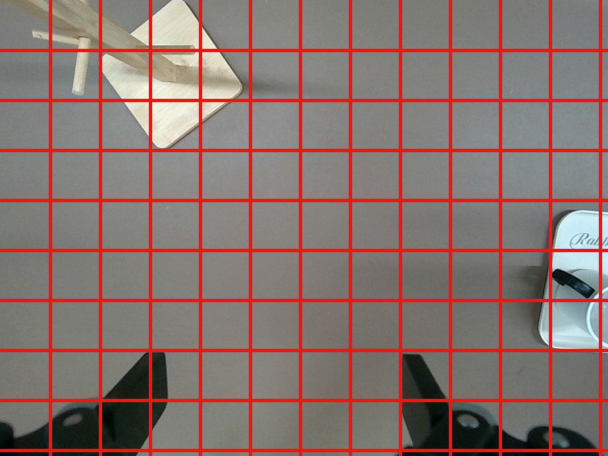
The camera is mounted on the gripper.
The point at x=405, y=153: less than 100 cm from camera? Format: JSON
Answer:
{"result": true}
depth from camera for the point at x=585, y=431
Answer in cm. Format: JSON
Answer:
{"result_cm": 64.9}
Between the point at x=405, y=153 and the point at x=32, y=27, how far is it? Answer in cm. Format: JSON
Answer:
{"result_cm": 59.2}
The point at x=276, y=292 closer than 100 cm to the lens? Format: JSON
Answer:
{"result": true}
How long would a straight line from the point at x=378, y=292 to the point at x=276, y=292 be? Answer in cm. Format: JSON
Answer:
{"result_cm": 16.1}
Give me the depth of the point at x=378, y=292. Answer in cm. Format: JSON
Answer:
{"result_cm": 63.0}
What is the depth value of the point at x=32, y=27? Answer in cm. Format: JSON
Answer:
{"result_cm": 59.6}
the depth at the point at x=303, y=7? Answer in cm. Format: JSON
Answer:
{"result_cm": 57.1}
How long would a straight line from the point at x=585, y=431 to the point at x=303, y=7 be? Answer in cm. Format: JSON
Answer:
{"result_cm": 80.8}
